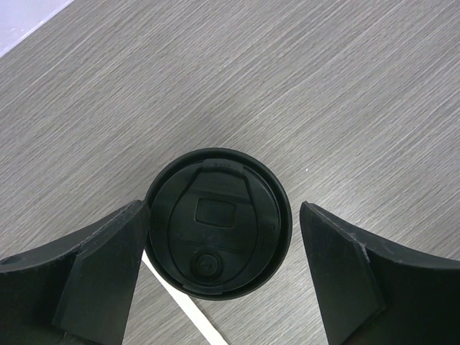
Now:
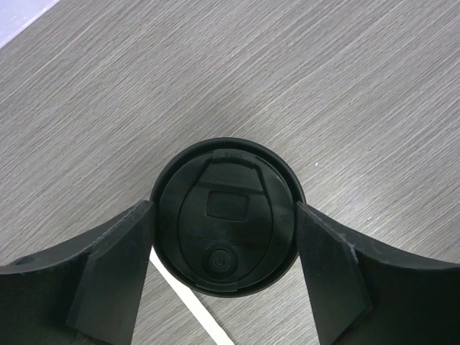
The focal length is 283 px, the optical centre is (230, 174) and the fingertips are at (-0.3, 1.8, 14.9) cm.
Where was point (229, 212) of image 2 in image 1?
[217, 218]
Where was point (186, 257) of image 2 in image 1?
[175, 260]
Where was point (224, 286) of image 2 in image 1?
[210, 289]
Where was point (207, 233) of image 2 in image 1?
[195, 238]
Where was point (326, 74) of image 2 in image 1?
[315, 83]
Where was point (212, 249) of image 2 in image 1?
[200, 253]
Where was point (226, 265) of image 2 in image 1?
[212, 269]
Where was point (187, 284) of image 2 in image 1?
[177, 287]
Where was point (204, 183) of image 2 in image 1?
[194, 191]
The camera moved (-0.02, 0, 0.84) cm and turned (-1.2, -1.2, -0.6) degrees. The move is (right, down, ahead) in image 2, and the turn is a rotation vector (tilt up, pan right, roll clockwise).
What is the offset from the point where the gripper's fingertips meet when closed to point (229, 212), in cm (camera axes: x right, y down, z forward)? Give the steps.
Match in image 1: (217, 218)
Lens distortion: small
Without the rotation = (217, 218) rotated by (1.2, 1.2, 0.6) degrees = (223, 212)
Shift in x = 223 - 229 = -6 px, too small to triangulate
Depth ≈ 14.4 cm
Right of the camera = (x - centre x) × depth / focal length = (229 - 230) × 14.4 / 283 = -0.1 cm
Down from the camera = (y - centre y) × depth / focal length = (212 - 174) × 14.4 / 283 = 1.9 cm
Offset = (right, down, depth) - fingertips = (-0.1, 1.9, 14.4) - (-0.3, 1.8, 14.9) = (0.2, 0.1, -0.5) cm
Between the fingers? yes
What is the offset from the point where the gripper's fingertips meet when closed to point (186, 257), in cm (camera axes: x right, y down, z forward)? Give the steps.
Match in image 1: (175, 260)
Lens distortion: small
Without the rotation = (175, 260) rotated by (1.2, 1.2, 0.6) degrees = (181, 253)
Shift in x = 181 - 186 = -5 px, too small to triangulate
Depth ≈ 14.6 cm
Right of the camera = (x - centre x) × depth / focal length = (186 - 230) × 14.6 / 283 = -2.3 cm
Down from the camera = (y - centre y) × depth / focal length = (257 - 174) × 14.6 / 283 = 4.3 cm
Offset = (right, down, depth) - fingertips = (-2.3, 4.3, 14.6) - (-0.3, 1.8, 14.9) = (-2.0, 2.5, -0.3) cm
Between the fingers? maybe
